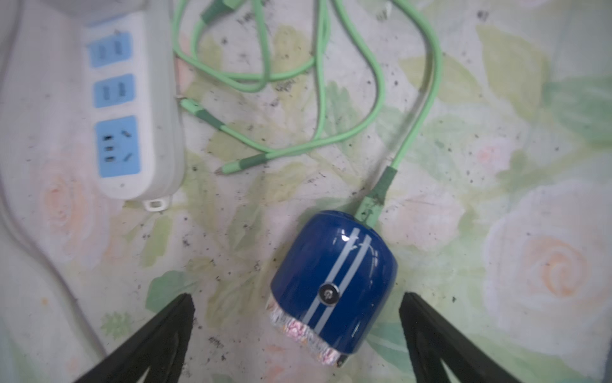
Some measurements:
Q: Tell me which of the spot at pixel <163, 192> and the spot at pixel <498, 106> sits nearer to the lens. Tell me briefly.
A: The spot at pixel <498, 106>, by the look of it.
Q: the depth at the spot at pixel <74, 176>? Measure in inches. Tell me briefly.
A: Somewhere near 6.9 inches.
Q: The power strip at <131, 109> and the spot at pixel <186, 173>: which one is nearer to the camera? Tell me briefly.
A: The nearer one is the power strip at <131, 109>.
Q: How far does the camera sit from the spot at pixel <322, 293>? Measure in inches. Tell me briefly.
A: About 4.2 inches from the camera.
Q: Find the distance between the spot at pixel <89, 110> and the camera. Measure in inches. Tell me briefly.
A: 5.2 inches.
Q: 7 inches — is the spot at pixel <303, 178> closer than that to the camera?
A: Yes.
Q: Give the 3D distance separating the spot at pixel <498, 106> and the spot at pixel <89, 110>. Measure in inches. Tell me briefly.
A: Just about 9.5 inches.
